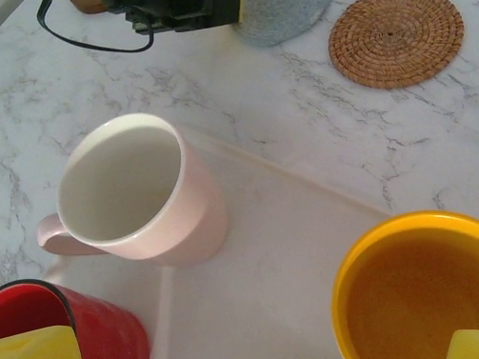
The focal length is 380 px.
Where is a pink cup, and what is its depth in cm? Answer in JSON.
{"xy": [137, 195], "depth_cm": 26.2}
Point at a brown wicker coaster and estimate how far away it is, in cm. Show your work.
Pixel: (396, 38)
Endpoints: (329, 43), (464, 35)
Size in pixels = √((464 − 329)² + (43 − 35)²) = 135 px
Real size ≈ 10.8 cm
Distance = focal length × real size / size in pixels = 380 × 10.8 / 135 = 30.4 cm
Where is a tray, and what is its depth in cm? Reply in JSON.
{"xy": [270, 276], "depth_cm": 26.6}
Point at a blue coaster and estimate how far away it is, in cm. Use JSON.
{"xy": [285, 0], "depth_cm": 36.6}
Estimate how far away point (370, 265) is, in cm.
19.3
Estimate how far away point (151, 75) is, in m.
0.38
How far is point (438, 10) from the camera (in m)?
0.31
